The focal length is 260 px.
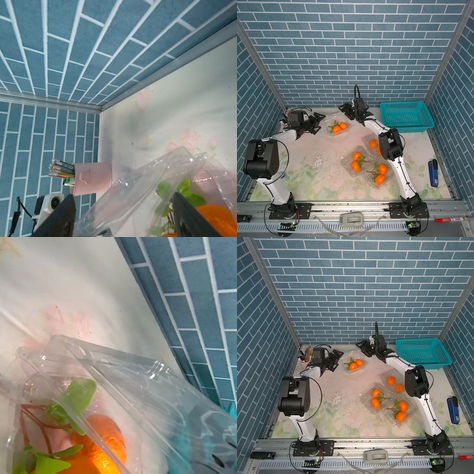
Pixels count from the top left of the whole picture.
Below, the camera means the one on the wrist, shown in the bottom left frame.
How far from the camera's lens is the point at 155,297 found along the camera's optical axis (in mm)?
444

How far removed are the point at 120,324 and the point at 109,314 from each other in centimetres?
2.8

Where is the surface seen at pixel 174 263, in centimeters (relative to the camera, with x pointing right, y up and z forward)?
(7.6, 11.7, 37.2)

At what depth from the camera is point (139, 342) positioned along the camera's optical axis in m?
0.391

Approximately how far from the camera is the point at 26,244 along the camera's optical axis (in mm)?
210

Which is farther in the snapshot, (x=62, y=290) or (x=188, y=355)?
(x=188, y=355)

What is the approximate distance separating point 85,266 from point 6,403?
15.0 cm

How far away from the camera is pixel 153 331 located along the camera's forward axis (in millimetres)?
428

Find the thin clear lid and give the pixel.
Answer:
[145,398]

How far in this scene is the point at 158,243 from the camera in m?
0.352

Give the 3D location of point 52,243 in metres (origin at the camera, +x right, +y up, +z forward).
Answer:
(-0.058, 0.091, 0.234)

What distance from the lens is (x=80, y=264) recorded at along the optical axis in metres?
0.268

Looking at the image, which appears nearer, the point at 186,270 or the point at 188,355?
the point at 186,270

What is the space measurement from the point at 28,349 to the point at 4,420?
55mm

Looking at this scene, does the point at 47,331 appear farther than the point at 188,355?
No

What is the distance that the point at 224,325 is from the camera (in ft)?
1.486

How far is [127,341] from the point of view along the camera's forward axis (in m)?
0.360

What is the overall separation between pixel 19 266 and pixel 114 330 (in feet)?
0.481
